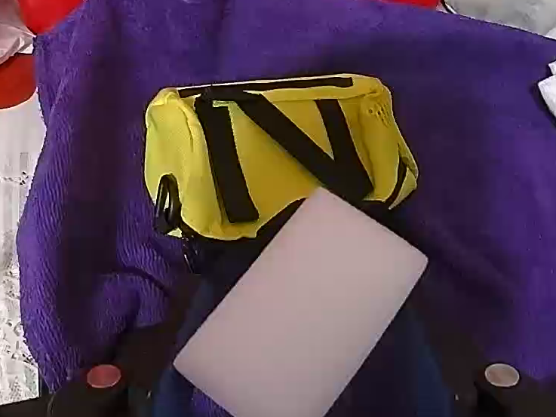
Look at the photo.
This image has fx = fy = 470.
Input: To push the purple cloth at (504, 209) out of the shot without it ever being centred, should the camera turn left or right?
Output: left
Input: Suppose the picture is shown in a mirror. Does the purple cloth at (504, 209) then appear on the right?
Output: no
